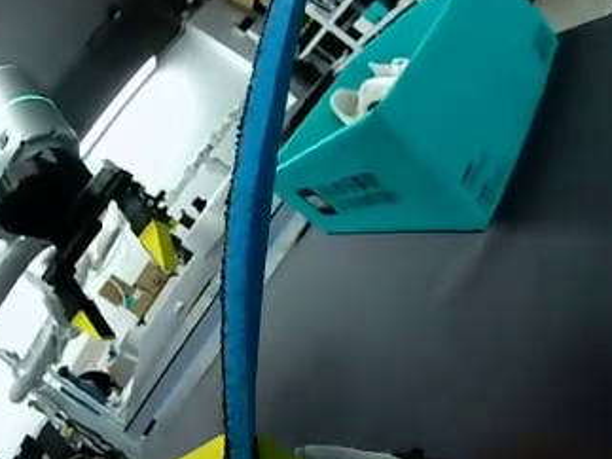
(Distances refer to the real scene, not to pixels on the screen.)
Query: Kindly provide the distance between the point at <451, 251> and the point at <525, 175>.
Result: 99 millimetres
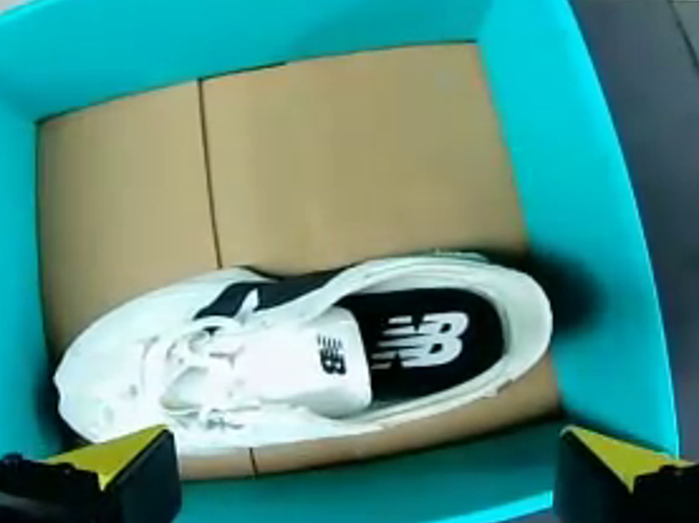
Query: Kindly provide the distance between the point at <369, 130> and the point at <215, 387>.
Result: 203 millimetres
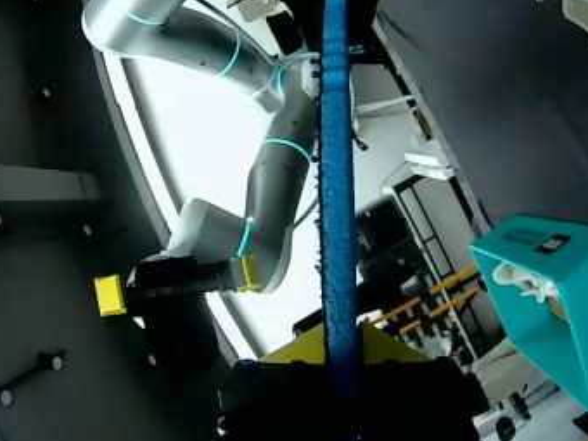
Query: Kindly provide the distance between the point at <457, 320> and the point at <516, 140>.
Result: 2496 millimetres
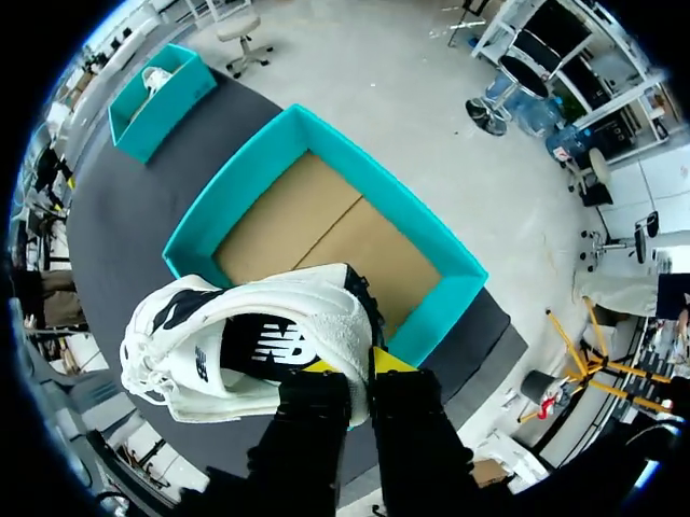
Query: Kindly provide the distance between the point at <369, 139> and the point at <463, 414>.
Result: 1365 millimetres
